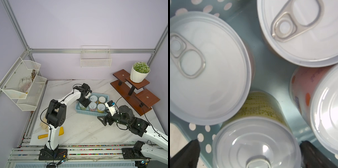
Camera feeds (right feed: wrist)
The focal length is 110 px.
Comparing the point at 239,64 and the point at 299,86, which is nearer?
the point at 239,64

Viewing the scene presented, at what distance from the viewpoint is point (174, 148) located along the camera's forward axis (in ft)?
0.578

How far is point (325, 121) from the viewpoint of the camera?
84 mm

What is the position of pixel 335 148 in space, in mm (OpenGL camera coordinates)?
(62, -46, -88)

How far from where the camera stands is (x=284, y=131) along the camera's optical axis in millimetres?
87

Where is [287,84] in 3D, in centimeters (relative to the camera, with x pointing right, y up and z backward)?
(4.2, -0.1, -14.0)

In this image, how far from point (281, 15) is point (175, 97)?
0.308 feet

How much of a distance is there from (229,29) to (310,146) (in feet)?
0.336

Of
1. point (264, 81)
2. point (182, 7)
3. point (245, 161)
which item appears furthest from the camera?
point (264, 81)

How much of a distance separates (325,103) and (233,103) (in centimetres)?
6.6

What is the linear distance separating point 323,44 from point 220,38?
2.64 inches

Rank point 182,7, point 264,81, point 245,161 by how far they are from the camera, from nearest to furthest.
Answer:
1. point 182,7
2. point 245,161
3. point 264,81

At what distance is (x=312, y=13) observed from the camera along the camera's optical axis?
7.0 cm

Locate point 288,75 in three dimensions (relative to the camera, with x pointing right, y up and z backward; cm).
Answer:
(4.1, 1.0, -13.8)

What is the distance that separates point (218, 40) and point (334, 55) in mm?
77

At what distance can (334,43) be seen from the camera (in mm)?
73

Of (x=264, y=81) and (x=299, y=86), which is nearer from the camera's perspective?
(x=299, y=86)

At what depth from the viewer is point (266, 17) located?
7.1cm

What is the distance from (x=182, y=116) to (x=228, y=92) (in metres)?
0.043

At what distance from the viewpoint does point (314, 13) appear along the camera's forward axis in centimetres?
7.0

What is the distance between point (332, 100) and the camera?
8.0cm

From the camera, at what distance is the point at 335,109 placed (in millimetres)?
81
